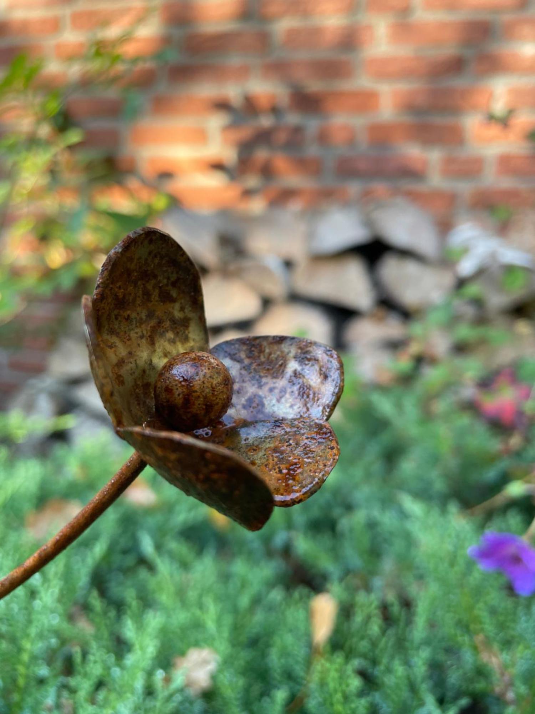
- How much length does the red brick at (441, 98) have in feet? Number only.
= 0.7
